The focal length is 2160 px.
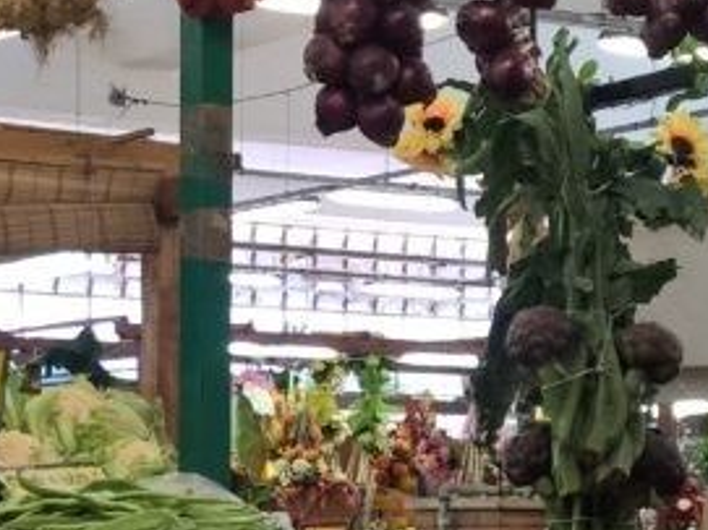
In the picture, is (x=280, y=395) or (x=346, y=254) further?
(x=346, y=254)

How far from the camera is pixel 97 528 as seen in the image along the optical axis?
9.64 feet

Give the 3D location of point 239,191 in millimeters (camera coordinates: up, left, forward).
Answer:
(836, 1315, 24748)

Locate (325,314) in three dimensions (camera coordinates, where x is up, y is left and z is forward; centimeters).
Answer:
(-65, 39, 2858)

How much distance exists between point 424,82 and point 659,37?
1.54ft

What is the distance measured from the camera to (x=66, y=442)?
3.78 meters

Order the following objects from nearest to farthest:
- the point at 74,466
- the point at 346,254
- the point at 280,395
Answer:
the point at 74,466 < the point at 280,395 < the point at 346,254

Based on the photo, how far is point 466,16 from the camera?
462 centimetres

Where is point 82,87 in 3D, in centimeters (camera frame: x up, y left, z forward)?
(163, 248, 1970)

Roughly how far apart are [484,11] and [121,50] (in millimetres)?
14574

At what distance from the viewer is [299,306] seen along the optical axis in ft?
93.9

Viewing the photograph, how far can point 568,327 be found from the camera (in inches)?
175

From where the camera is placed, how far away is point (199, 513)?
10.2 feet

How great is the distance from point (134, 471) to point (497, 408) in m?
1.36

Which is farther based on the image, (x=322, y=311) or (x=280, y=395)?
(x=322, y=311)

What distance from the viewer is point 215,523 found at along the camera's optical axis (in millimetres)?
3069

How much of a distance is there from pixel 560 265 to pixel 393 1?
69cm

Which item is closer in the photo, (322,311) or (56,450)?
(56,450)

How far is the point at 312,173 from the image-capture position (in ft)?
75.6

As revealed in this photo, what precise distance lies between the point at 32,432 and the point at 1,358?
0.45 metres

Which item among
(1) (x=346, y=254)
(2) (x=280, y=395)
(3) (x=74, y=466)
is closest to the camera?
(3) (x=74, y=466)

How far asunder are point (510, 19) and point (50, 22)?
1421mm

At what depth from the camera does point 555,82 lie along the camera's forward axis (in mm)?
4713
